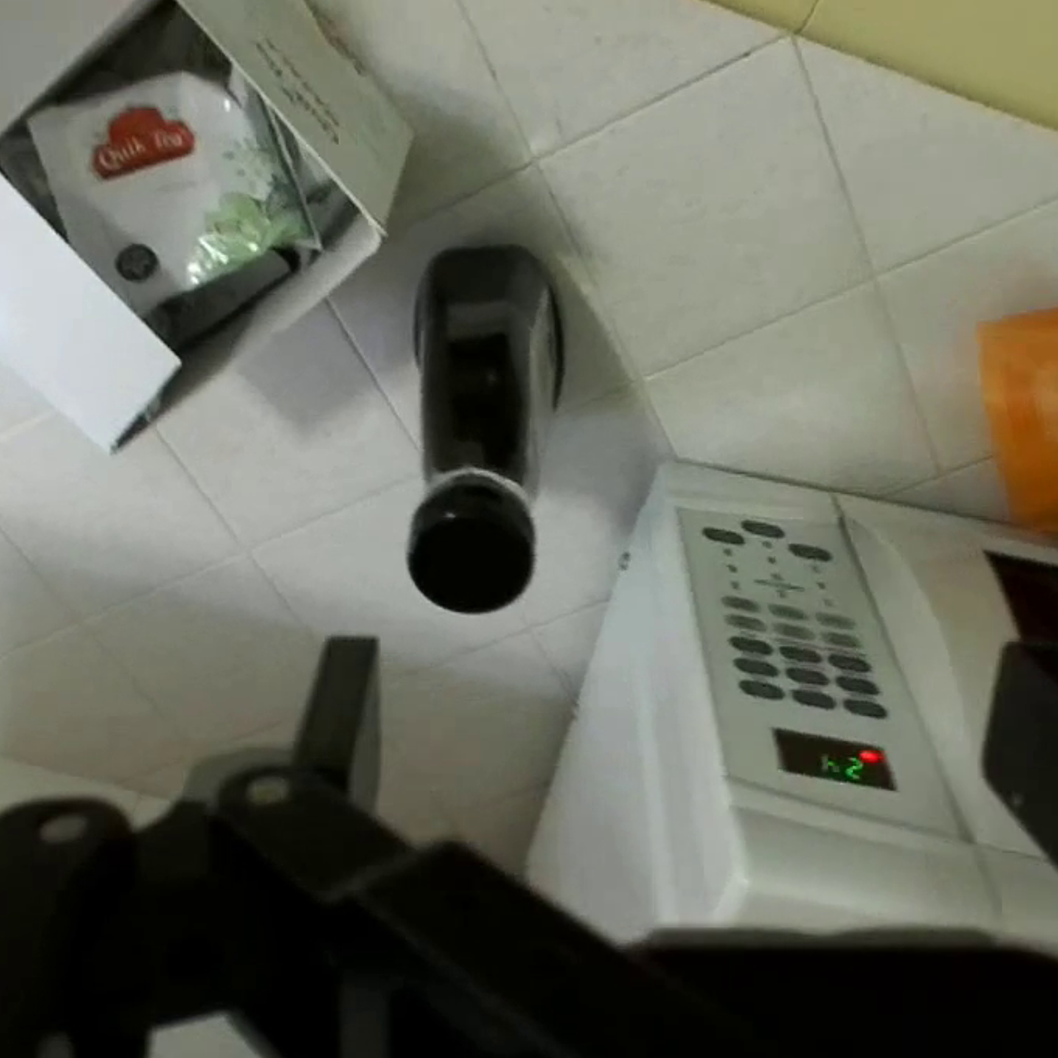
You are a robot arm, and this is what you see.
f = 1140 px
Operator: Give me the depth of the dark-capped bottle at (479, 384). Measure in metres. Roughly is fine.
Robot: roughly 0.41 metres
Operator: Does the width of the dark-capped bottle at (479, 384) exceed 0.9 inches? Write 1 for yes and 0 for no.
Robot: 1
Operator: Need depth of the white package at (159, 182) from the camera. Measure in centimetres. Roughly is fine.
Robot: roughly 39 centimetres
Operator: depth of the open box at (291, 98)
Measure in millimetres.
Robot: roughly 352 millimetres
